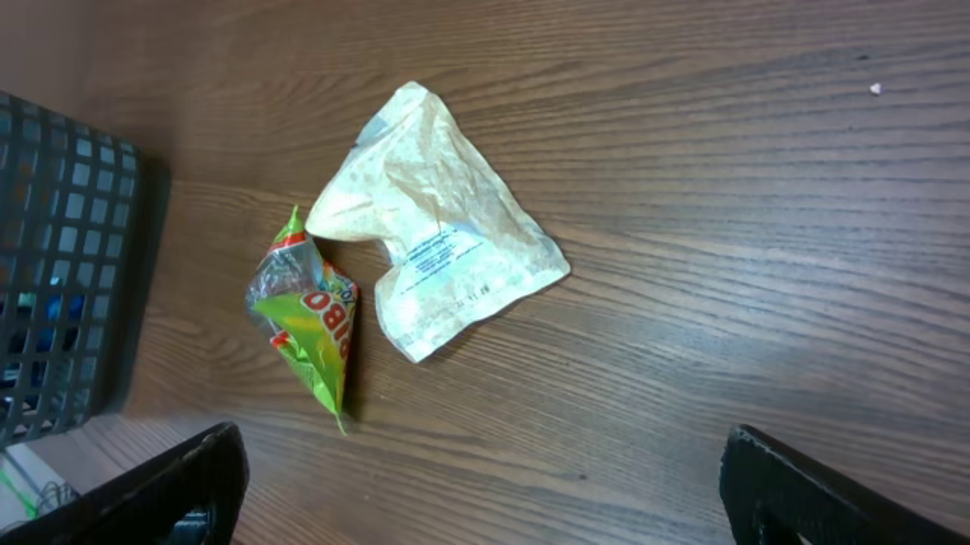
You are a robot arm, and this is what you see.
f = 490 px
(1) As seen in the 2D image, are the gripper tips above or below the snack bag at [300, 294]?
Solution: below
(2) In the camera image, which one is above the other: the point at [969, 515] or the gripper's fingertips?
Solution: the gripper's fingertips
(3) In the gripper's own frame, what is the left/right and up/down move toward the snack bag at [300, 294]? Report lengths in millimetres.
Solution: 146 millimetres left, then 110 millimetres down
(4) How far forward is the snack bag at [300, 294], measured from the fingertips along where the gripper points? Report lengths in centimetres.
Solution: 27.7 centimetres
